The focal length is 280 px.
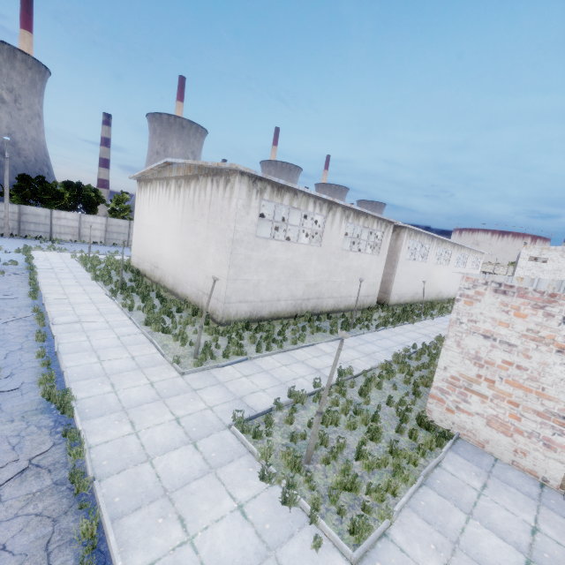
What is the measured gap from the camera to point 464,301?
8820 mm

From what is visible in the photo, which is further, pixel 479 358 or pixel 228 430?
pixel 479 358

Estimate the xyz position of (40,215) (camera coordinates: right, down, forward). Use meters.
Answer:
(-29.11, -8.01, 33.94)

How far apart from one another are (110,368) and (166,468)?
15.8 feet

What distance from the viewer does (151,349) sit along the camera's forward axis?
11.3 metres

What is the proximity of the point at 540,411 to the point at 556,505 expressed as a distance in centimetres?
208

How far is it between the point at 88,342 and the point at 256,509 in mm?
9076

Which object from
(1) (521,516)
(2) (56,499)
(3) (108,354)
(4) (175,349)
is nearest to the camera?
(2) (56,499)

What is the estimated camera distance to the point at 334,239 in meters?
19.8

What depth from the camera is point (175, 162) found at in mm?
18703

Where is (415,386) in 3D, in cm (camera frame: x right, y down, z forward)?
(534, 417, 1135)

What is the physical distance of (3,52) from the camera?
253 feet

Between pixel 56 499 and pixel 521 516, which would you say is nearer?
pixel 56 499

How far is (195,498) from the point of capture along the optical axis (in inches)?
217

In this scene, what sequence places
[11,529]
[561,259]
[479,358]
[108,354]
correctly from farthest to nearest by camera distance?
[561,259], [108,354], [479,358], [11,529]

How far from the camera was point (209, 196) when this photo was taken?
52.2 ft

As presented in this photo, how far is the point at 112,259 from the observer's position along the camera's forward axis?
27453 mm

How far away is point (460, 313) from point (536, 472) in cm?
450

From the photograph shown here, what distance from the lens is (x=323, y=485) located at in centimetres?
627

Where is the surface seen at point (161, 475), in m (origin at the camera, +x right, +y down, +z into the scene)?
(-2.51, 4.01, 5.88)

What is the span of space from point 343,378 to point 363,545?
6.26 meters

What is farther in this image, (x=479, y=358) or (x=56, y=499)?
(x=479, y=358)

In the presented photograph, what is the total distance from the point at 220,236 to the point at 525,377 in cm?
1340
